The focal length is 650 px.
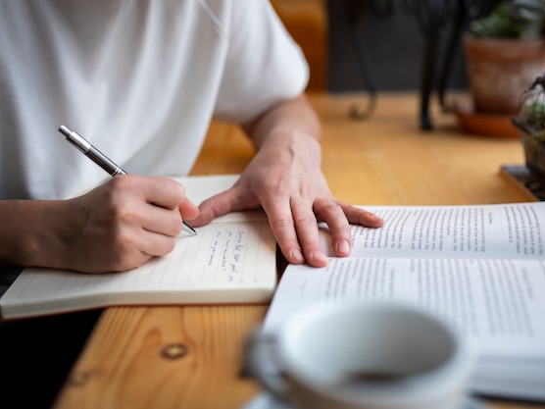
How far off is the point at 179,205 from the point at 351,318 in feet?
1.10

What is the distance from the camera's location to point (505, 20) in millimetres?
1254

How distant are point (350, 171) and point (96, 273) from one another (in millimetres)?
522

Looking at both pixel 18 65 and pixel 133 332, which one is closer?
pixel 133 332

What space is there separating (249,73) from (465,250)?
504 mm

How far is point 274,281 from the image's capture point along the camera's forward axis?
0.57 metres

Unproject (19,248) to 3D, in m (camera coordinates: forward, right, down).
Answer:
(0.61, -0.24, 0.04)

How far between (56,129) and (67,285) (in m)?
0.29

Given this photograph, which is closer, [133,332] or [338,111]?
[133,332]

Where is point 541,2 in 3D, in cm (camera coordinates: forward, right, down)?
(115, 47, -35)

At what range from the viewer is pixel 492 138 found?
122cm

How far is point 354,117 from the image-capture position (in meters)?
1.44

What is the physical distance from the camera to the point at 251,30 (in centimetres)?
98

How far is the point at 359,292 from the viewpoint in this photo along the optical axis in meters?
0.53

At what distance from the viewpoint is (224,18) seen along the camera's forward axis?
0.92 m

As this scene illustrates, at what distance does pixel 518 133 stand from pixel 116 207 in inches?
34.3

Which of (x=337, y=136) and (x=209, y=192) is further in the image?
(x=337, y=136)

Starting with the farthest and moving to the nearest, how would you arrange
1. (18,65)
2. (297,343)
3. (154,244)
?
1. (18,65)
2. (154,244)
3. (297,343)

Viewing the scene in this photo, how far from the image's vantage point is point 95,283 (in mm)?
577

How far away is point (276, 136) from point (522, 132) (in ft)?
1.16

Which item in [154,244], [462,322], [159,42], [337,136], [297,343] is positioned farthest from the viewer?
[337,136]

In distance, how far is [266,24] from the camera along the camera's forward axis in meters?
1.00

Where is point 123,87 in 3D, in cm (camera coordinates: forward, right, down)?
(87, -20, -16)
